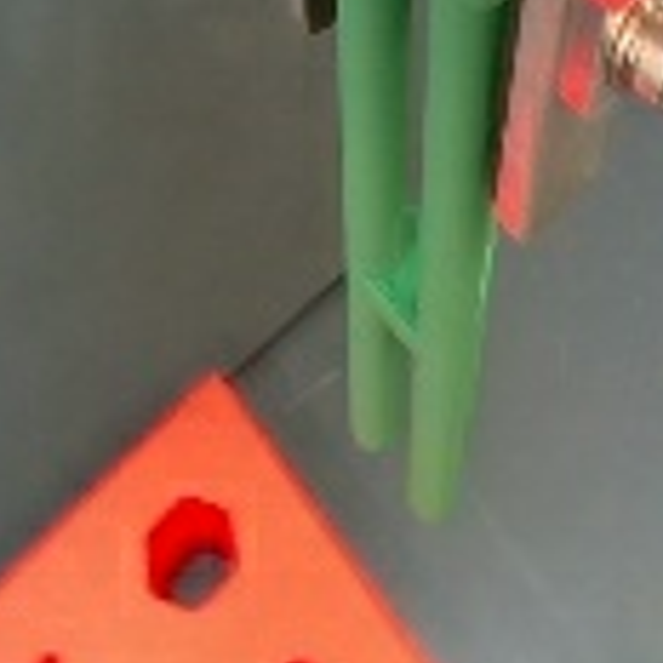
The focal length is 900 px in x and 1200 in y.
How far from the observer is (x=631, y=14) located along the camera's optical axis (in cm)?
10.9

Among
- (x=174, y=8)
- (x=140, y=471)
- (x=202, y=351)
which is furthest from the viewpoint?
(x=202, y=351)

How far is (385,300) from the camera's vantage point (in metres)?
0.182

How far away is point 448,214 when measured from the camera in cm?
14.8

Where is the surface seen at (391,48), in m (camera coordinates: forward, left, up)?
(0.146, -0.010, 0.035)

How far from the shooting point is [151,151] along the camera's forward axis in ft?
1.298

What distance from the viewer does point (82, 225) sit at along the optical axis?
386 millimetres

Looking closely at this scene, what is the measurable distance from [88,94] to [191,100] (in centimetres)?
4.5

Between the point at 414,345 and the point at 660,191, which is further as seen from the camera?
the point at 660,191

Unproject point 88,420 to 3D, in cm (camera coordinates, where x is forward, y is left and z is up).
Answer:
(39.9, 10.6, -2.9)

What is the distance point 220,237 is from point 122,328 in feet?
0.176

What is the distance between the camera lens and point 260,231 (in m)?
0.424

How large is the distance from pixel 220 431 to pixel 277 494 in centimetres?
3.2

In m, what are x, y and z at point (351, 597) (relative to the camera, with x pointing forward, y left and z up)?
(0.343, -0.008, -0.075)

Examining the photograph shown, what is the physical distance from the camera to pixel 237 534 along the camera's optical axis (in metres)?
0.354

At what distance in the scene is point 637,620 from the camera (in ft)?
1.267

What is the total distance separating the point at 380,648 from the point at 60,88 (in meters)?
0.213

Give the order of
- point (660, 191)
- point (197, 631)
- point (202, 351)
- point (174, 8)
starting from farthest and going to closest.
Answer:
point (660, 191) → point (202, 351) → point (174, 8) → point (197, 631)

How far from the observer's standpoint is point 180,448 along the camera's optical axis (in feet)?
1.206

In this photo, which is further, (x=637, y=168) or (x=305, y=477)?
(x=637, y=168)

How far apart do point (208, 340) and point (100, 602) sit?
0.358ft

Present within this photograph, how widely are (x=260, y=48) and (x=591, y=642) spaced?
0.810 feet

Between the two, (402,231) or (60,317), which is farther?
(60,317)
